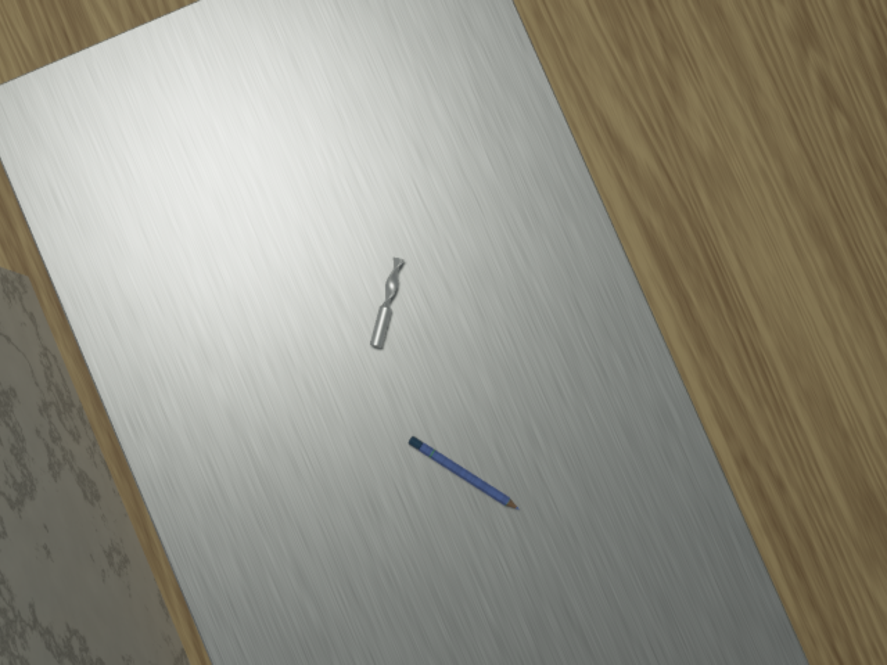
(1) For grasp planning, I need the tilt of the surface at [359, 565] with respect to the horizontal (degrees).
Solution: 0
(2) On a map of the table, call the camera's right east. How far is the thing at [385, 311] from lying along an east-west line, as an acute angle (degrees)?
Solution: 75
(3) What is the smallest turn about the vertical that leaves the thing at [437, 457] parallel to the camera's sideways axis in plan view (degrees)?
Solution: 32
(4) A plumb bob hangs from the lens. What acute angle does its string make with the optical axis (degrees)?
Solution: 5
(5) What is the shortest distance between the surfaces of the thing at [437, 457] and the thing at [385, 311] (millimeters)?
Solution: 87
